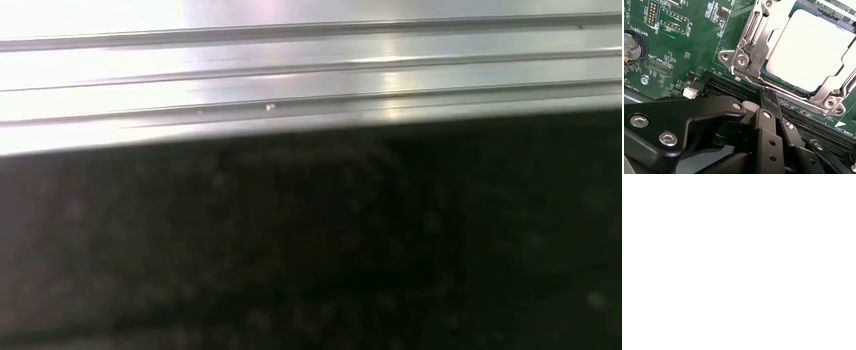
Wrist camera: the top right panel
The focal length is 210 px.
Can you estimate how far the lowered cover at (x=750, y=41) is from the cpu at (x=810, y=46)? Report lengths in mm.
37 mm
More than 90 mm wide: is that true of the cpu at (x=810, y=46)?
no
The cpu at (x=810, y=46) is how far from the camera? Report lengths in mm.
126 mm
